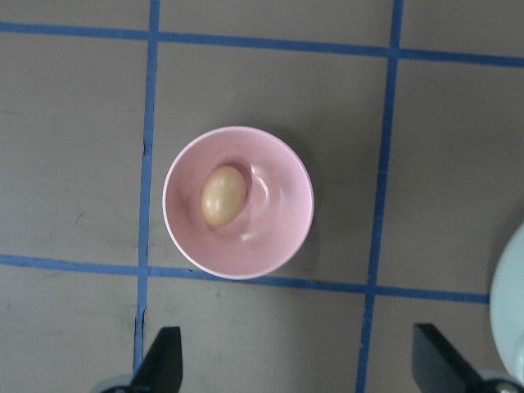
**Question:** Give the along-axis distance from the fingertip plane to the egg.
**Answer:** I'd say 20.2 centimetres.

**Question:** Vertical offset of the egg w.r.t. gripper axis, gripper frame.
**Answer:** That's 4.0 centimetres up, gripper frame.

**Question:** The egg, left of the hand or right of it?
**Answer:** Easy: left.

